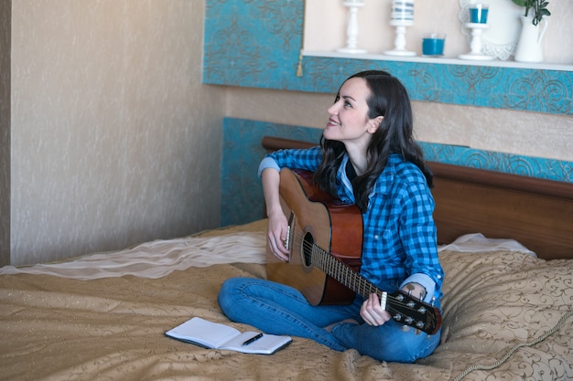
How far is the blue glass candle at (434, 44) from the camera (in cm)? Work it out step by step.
Edge pixels: (433, 33), (433, 56)
Physical size ≈ 8.7 cm
Apparent size = 56 - 33 = 23 px
Focal length ≈ 720 px
Depth = focal length * physical size / apparent size = 720 * 8.7 / 23 = 272.3 cm
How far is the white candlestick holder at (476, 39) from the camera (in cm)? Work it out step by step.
Edge pixels: (475, 23), (475, 60)
Physical size ≈ 13.3 cm
Apparent size = 60 - 23 = 37 px
Depth = focal length * physical size / apparent size = 720 * 13.3 / 37 = 258.8 cm
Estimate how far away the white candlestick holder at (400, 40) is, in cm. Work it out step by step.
Edge pixels: (400, 21), (400, 56)
Physical size ≈ 13.3 cm
Apparent size = 56 - 21 = 35 px
Depth = focal length * physical size / apparent size = 720 * 13.3 / 35 = 273.6 cm
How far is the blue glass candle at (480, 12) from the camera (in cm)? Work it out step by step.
Edge pixels: (479, 3), (479, 23)
Physical size ≈ 7.0 cm
Apparent size = 23 - 3 = 20 px
Depth = focal length * physical size / apparent size = 720 * 7.0 / 20 = 252.0 cm
